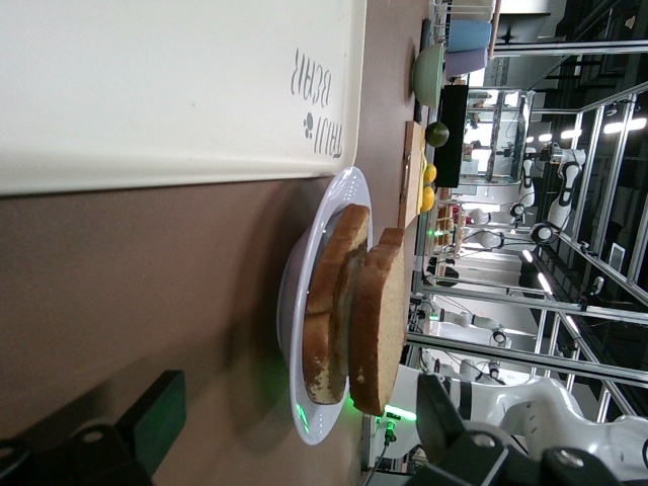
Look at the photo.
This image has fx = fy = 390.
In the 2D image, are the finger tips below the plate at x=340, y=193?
Yes.
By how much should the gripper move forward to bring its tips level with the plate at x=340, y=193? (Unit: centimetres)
About 14.1 centimetres, forward only.
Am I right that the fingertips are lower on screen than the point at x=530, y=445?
No.
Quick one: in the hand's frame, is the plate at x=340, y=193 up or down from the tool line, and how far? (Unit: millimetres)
You'd move 91 millimetres up.
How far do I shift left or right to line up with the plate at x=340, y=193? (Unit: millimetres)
I'd say 20 millimetres right.
